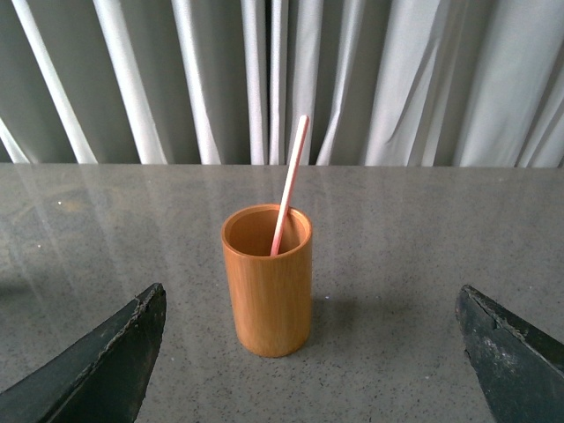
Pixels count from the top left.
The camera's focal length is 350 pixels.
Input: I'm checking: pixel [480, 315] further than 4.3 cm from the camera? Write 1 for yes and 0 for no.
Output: 1
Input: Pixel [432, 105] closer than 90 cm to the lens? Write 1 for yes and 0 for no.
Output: 1
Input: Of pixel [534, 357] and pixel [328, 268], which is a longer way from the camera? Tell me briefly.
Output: Pixel [328, 268] sits farther back.
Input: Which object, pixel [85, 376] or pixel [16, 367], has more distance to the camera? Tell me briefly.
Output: Pixel [16, 367].
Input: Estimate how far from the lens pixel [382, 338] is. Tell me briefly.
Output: The camera is 36.1 cm from pixel [382, 338].
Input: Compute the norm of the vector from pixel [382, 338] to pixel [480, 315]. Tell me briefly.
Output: Just about 29.6 cm.
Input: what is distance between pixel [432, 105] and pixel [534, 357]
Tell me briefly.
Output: Close to 62.3 cm.
